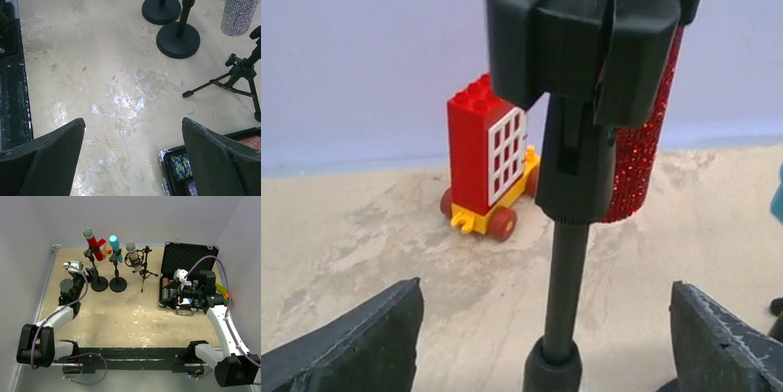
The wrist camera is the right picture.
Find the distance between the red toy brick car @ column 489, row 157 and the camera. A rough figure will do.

Approximately 414 millimetres.

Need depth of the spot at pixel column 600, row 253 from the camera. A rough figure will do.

The depth is 461 millimetres.

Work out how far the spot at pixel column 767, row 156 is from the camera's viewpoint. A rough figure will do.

The camera is 575 millimetres from the spot at pixel column 767, row 156.

